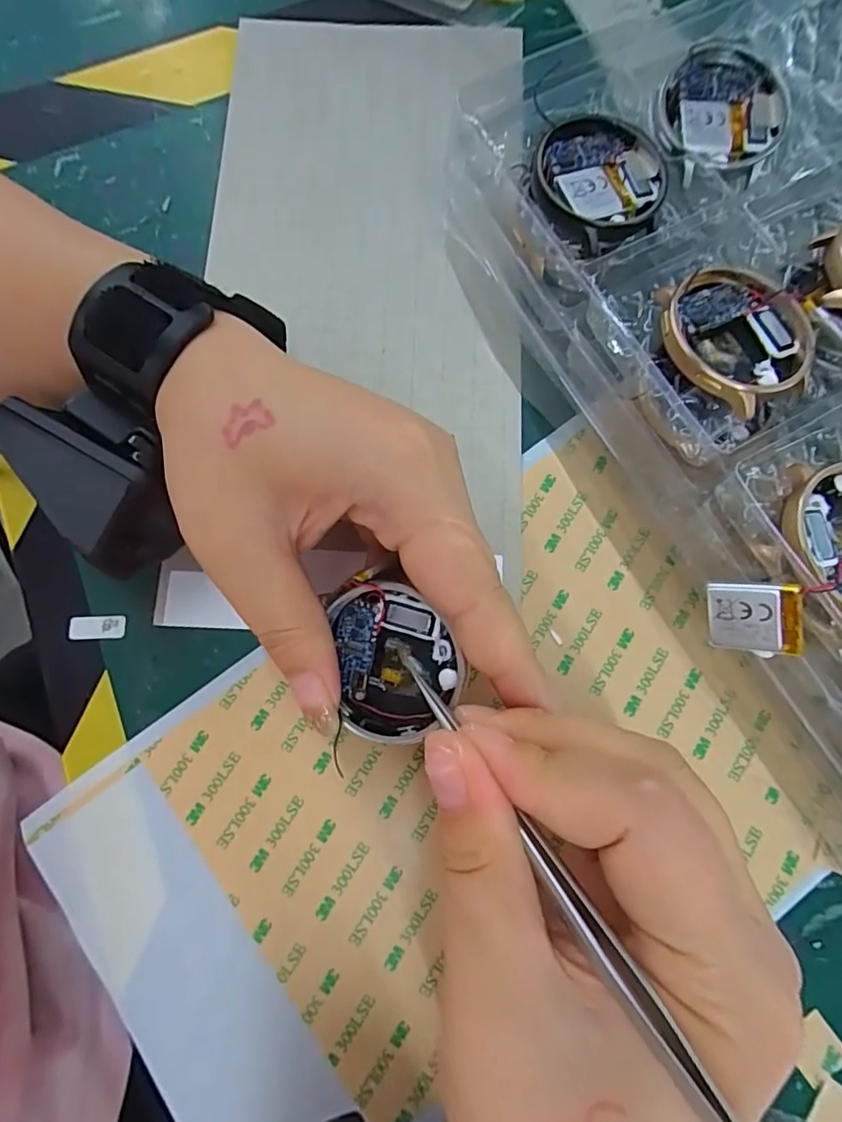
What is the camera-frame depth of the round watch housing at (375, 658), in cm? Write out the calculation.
Edges: (394, 579), (394, 744)
Real size across the view ~ 4.5 cm
Size in pixels = 744 - 579 = 165 px
Focal length ~ 550 px
Depth = focal length * real size / size in pixels = 550 * 4.5 / 165 = 15.0 cm
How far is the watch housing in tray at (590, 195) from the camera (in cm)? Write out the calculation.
Edges: (597, 114), (597, 257)
Real size across the view ~ 4.7 cm
Size in pixels = 257 - 114 = 143 px
Depth = focal length * real size / size in pixels = 550 * 4.7 / 143 = 18.1 cm
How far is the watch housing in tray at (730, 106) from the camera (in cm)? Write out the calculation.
Edges: (656, 106), (789, 106)
Real size across the view ~ 4.6 cm
Size in pixels = 789 - 656 = 133 px
Depth = focal length * real size / size in pixels = 550 * 4.6 / 133 = 19.0 cm
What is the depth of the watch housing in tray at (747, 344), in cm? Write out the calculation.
Edges: (671, 293), (804, 388)
Real size across the view ~ 5.0 cm
Size in pixels = sqrt((804 - 671)**2 + (388 - 293)**2) = 163 px
Depth = focal length * real size / size in pixels = 550 * 5.0 / 163 = 16.9 cm
